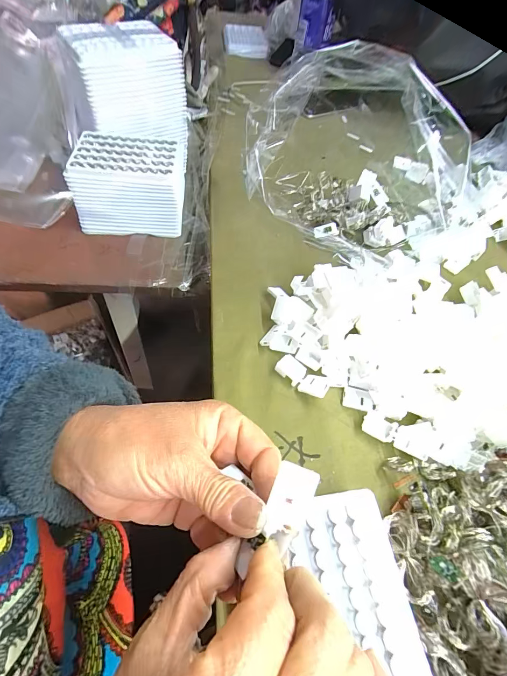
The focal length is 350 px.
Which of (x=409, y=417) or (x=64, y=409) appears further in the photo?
(x=409, y=417)

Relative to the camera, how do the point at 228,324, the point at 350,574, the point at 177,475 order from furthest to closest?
the point at 228,324
the point at 350,574
the point at 177,475

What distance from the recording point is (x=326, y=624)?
0.118 meters

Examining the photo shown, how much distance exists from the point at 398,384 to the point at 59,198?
48.1cm

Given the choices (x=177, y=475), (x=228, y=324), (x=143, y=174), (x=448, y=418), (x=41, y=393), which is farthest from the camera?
(x=143, y=174)

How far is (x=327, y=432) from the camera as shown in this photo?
0.299 metres

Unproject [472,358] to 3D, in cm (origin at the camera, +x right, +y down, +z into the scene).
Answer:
(20.7, 2.0, 32.7)

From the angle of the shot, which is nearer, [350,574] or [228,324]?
[350,574]

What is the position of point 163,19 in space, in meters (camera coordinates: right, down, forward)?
(-0.136, -0.482, 0.524)

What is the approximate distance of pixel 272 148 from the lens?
374 millimetres

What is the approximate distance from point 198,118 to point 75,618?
0.675 metres

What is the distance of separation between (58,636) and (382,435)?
0.901 feet

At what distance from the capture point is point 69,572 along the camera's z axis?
11.49 inches

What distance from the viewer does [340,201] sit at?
0.431 metres

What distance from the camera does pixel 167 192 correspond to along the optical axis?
41.6 centimetres

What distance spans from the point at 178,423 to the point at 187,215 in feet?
1.232

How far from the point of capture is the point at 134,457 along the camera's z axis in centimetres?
17.0

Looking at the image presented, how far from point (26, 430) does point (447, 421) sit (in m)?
0.306

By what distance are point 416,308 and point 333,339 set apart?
10.1cm

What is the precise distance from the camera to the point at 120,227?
455mm

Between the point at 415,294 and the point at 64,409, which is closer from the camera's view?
the point at 64,409

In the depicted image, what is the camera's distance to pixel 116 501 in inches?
7.35

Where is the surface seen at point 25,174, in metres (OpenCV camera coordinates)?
(-0.324, -0.233, 0.493)
